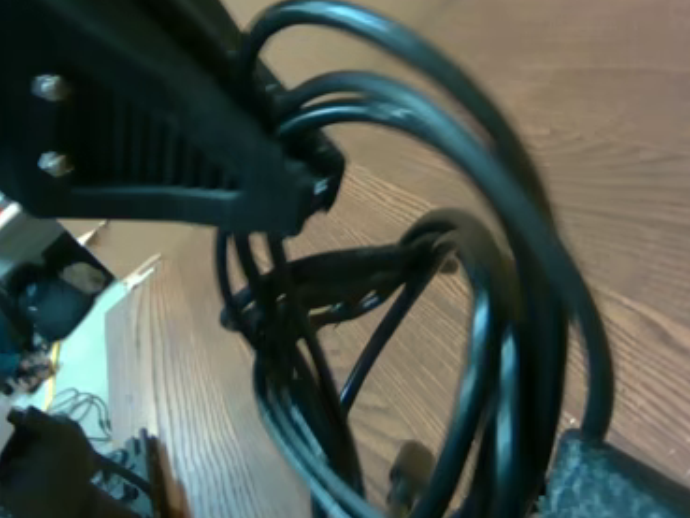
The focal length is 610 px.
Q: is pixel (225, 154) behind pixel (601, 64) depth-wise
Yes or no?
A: no
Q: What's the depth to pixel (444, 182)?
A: Around 0.629 m.
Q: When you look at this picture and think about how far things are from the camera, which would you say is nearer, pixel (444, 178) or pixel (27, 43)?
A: Pixel (27, 43) is closer to the camera.
